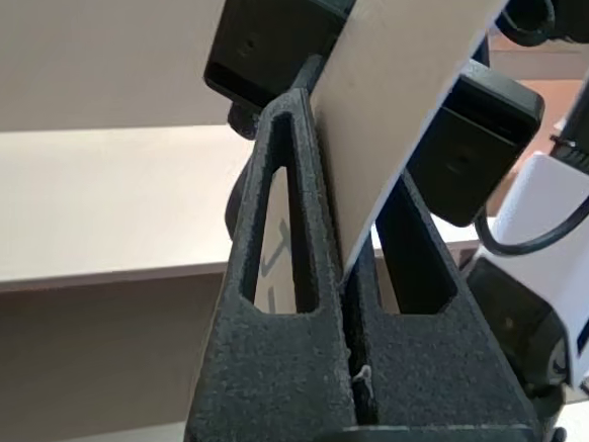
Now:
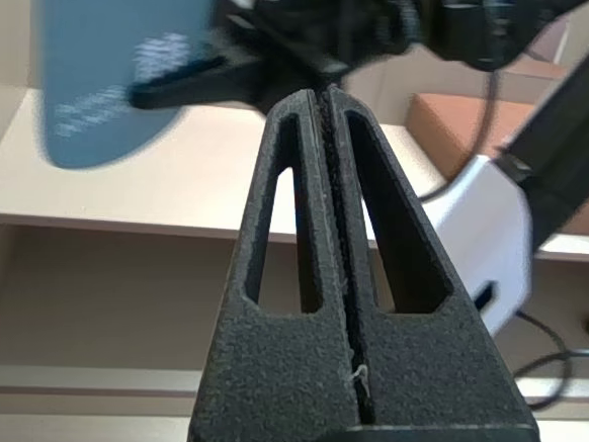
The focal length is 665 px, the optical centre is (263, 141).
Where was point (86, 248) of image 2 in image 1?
[53, 300]
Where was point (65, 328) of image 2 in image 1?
[44, 396]
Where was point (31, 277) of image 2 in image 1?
out of view
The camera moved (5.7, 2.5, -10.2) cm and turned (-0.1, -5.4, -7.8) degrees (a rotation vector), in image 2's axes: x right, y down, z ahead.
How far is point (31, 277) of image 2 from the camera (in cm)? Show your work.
In image 1: out of view, so can't triangulate
Depth ~ 130.7 cm
